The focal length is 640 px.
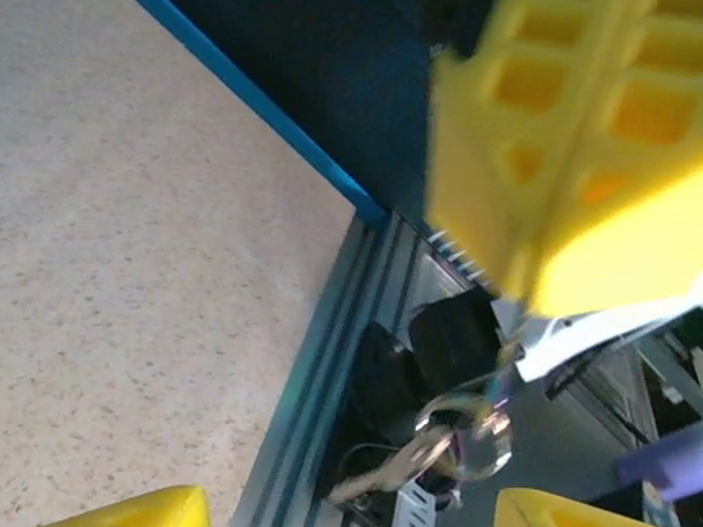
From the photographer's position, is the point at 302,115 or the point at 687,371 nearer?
the point at 302,115

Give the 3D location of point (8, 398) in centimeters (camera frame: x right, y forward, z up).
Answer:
(-18.7, 33.9, -7.4)

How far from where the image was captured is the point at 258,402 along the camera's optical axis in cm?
46.4

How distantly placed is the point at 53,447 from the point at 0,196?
17.1cm

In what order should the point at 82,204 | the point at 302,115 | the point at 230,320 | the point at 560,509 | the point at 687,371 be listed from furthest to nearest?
the point at 687,371
the point at 302,115
the point at 230,320
the point at 82,204
the point at 560,509

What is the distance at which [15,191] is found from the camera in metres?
0.42

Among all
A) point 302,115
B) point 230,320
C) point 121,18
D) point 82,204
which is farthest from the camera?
point 302,115

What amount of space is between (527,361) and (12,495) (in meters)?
0.33

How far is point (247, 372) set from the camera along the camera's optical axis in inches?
18.63

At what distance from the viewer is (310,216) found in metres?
0.66

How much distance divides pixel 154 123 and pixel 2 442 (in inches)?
12.57

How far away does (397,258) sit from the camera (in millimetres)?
729

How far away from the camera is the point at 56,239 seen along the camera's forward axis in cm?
42.0

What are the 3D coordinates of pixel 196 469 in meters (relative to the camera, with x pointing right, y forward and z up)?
(-0.098, 0.397, -0.130)

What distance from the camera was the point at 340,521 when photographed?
1.497 feet

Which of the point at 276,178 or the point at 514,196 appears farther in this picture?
the point at 276,178

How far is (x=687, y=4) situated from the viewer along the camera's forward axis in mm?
106

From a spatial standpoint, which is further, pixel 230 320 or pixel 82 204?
pixel 230 320

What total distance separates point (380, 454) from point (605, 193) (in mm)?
447

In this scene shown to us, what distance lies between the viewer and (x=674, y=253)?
0.10 metres

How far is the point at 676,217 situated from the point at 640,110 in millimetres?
17

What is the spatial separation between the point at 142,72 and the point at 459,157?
55.0 centimetres

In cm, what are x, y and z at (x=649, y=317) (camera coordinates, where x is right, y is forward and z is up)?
(20.5, 43.7, -3.7)
